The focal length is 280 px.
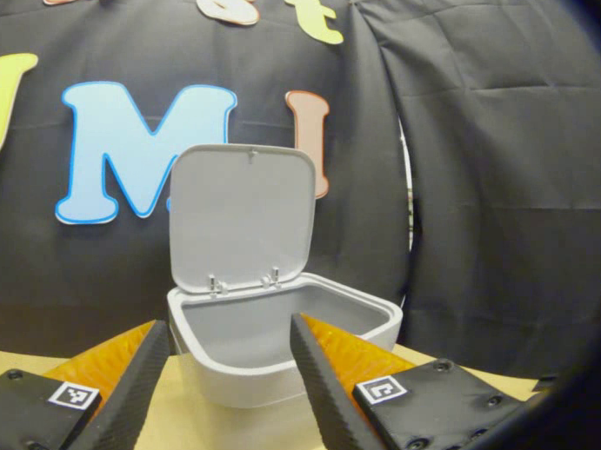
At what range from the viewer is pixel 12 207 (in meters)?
0.332

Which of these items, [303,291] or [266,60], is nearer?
[303,291]

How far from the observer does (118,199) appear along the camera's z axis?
0.485 metres

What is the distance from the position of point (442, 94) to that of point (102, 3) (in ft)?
4.044

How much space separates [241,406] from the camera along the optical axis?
18.6 centimetres

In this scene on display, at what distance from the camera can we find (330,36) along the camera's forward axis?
87.3cm

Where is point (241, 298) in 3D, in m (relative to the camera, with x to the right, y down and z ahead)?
(-0.080, 0.122, 0.383)

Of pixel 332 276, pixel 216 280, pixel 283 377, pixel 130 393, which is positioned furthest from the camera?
pixel 332 276

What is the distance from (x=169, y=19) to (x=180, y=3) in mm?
98

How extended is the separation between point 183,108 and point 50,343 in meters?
0.737

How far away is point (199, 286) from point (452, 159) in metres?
0.987

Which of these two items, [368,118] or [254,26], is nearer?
[254,26]

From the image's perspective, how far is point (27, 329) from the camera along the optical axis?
35.9 centimetres

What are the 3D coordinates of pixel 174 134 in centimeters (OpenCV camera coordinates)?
(-27.6, -23.3, 54.5)

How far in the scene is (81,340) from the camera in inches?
17.67

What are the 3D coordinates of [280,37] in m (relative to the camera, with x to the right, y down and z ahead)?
(-0.017, -0.689, 0.722)

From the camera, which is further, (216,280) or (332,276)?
(332,276)

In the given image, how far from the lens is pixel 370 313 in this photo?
12.41 inches

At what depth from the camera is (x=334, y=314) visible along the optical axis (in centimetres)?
37.4

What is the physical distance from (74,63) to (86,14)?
0.200 metres

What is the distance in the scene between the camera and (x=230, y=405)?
186 mm

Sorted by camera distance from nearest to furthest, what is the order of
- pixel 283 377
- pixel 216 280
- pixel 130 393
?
pixel 130 393, pixel 283 377, pixel 216 280

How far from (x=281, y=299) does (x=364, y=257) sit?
2.066 ft
